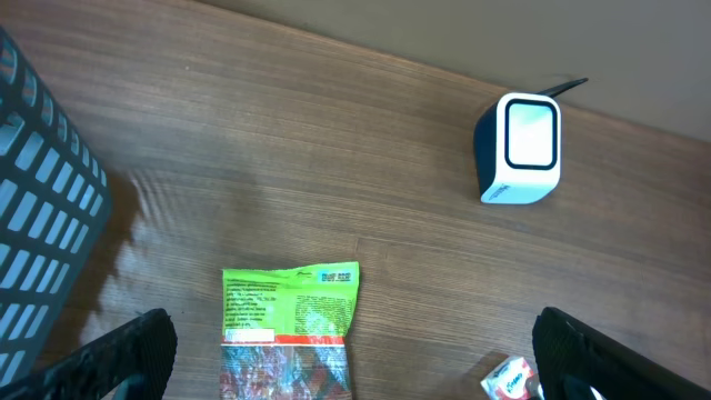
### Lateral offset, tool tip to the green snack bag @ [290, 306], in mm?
Should be 64 mm left.

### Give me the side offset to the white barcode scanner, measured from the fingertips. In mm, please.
About 194 mm right, I think.

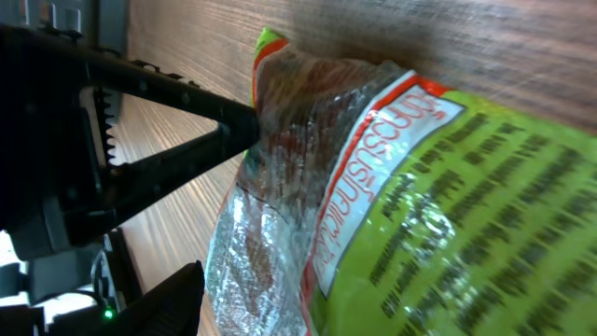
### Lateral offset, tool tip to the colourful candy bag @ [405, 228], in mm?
Should be 24 mm right.

